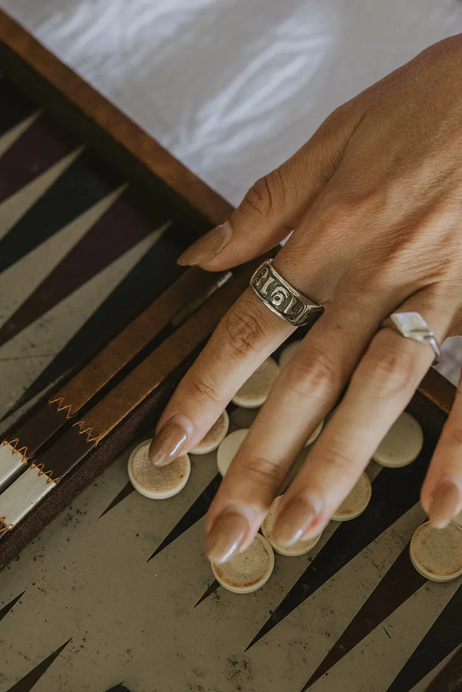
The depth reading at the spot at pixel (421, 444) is 32.4 centimetres.
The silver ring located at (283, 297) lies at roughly 30.1 centimetres from the camera.
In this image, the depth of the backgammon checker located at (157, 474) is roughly 31.2 centimetres.
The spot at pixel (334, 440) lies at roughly 26.8 centimetres from the camera.
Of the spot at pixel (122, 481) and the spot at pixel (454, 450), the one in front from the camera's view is the spot at pixel (454, 450).
